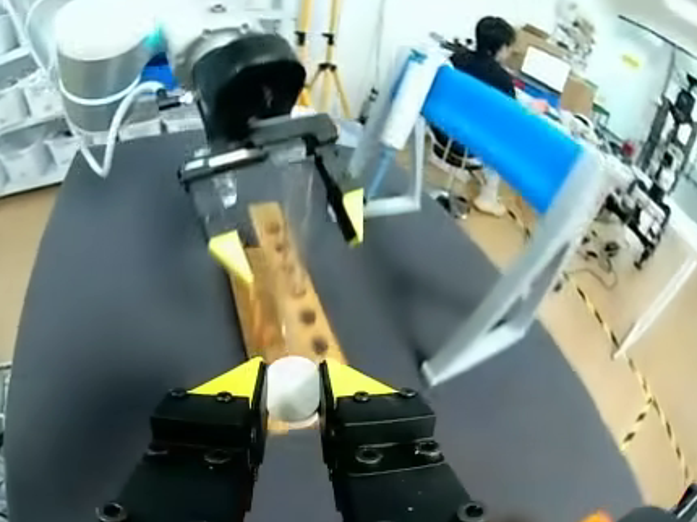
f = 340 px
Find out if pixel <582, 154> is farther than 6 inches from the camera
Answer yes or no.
Yes.
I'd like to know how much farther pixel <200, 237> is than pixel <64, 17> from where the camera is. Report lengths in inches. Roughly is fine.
11 inches.
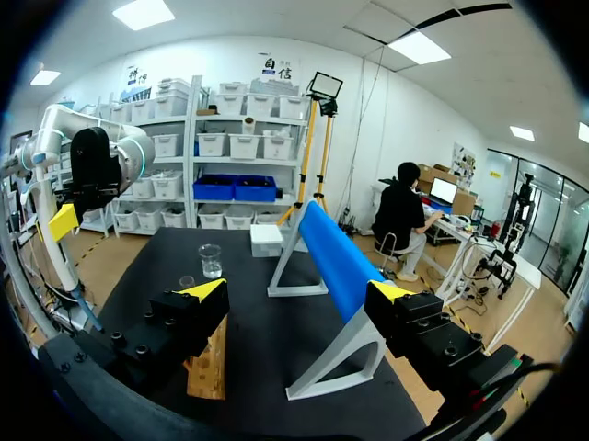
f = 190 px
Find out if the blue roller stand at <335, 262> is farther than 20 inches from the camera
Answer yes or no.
No.
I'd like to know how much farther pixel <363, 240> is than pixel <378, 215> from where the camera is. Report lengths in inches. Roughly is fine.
37 inches.
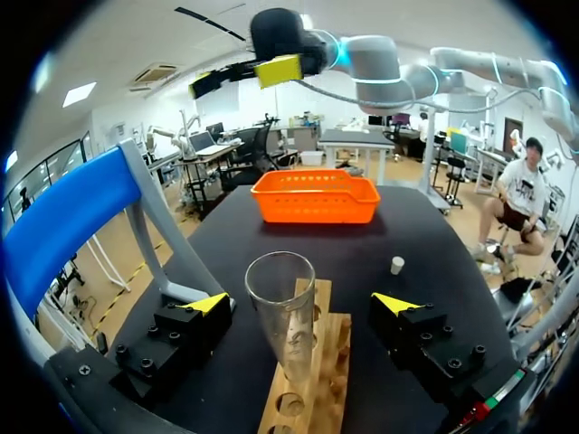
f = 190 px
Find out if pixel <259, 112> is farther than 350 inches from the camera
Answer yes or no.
No.
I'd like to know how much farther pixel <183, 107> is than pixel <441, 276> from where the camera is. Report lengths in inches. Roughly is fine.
160 inches.
